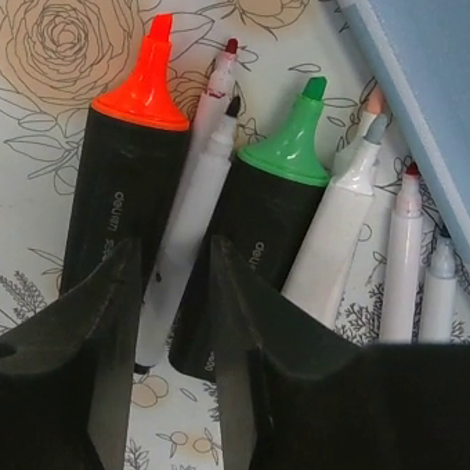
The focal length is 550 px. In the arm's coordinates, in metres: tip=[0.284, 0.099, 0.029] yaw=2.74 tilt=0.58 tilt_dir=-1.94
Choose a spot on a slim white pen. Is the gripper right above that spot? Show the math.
Slim white pen: pixel (196, 205)
Going straight down, the gripper lands at: (176, 239)
Offset right in the image ≈ 0.006 m
Offset up in the image ≈ 0.012 m
Image right, in the arm's axes = (cos(yaw), sin(yaw)) = (cos(2.74), sin(2.74)) = (-0.920, 0.391)
Image up, in the arm's axes = (-sin(yaw), cos(yaw)) = (-0.391, -0.920)
Move = offset right × image right + offset up × image up = 0.006 × (-0.920, 0.391) + 0.012 × (-0.391, -0.920) = (-0.010, -0.009) m
Target = tip + move = (0.284, 0.099) + (-0.010, -0.009) = (0.274, 0.090) m
Distance to move = √((-0.010)² + (-0.009)²) = 0.013 m
Lined up (within 0.02 m)? 0.013 < 0.02, so yes
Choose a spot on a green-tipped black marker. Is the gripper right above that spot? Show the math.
Green-tipped black marker: pixel (277, 181)
Going straight down, the gripper lands at: (176, 239)
Offset right in the image ≈ 0.028 m
Offset up in the image ≈ 0.019 m
Image right, in the arm's axes = (cos(yaw), sin(yaw)) = (cos(2.74), sin(2.74)) = (-0.920, 0.391)
Image up, in the arm's axes = (-sin(yaw), cos(yaw)) = (-0.391, -0.920)
Move = offset right × image right + offset up × image up = 0.028 × (-0.920, 0.391) + 0.019 × (-0.391, -0.920) = (-0.033, -0.007) m
Target = tip + move = (0.284, 0.099) + (-0.033, -0.007) = (0.251, 0.092) m
Distance to move = √((-0.033)² + (-0.007)²) = 0.034 m
Lined up (within 0.02 m)? 0.034 ≥ 0.02, so no
